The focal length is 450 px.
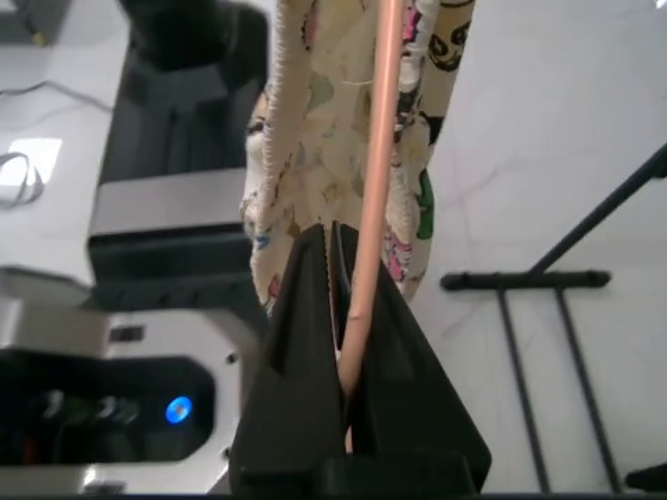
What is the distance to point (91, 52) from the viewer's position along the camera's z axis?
1.423m

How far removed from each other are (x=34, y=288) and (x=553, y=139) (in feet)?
4.589

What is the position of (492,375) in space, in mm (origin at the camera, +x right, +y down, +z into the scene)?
(356, 284, 1050)

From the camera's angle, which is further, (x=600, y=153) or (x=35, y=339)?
(x=600, y=153)

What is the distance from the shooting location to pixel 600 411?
3.389 ft

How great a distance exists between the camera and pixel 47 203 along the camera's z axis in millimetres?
1160

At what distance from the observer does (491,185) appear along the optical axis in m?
1.285

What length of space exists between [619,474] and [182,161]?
1.080 m

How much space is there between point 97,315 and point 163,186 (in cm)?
11.5

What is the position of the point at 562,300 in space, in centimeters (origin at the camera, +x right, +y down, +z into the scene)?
(54.9, 12.3, 113.8)

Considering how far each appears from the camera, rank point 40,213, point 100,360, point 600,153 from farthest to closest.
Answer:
point 600,153, point 40,213, point 100,360

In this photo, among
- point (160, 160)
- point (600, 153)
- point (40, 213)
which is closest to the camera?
point (160, 160)

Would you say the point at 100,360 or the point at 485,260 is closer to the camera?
the point at 100,360

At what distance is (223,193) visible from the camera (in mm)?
355

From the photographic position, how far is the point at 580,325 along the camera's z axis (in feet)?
3.672

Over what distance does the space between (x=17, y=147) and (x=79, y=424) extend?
1.305 metres

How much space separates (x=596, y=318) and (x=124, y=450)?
1.136 metres

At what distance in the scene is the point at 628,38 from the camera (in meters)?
1.557

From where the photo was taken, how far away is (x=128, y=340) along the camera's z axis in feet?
1.051

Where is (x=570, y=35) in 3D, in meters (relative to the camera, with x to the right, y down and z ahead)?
(0.784, -0.715, 1.561)

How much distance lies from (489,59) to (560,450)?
1170 millimetres

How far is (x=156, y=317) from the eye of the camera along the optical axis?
328mm

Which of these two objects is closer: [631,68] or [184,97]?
[184,97]
